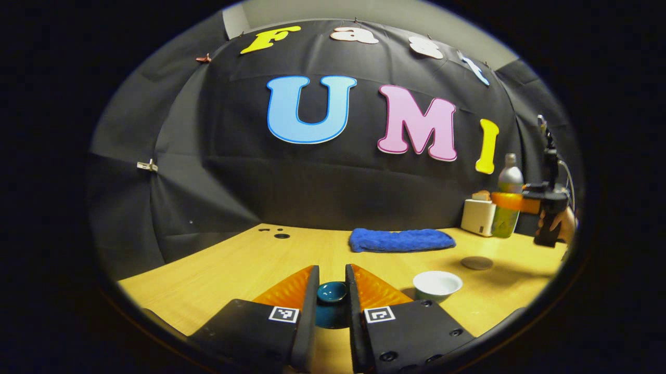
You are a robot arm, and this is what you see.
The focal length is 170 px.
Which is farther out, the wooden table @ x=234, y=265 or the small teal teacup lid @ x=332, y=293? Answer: wooden table
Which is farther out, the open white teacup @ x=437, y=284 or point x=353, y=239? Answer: point x=353, y=239
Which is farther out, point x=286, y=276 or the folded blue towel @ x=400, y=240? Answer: folded blue towel @ x=400, y=240
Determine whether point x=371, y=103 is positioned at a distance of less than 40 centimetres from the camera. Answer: Nope.
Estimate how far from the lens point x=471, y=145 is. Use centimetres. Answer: 53.8
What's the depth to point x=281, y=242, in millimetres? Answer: 467
